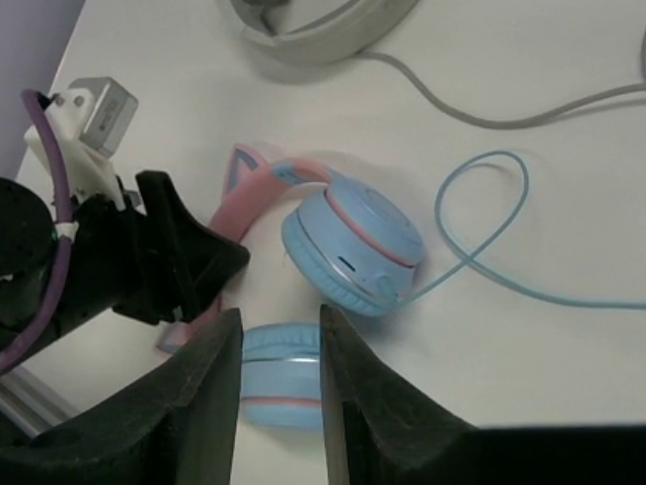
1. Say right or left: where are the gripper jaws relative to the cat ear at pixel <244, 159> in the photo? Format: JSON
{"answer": "right"}
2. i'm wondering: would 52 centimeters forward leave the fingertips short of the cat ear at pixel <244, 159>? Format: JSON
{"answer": false}
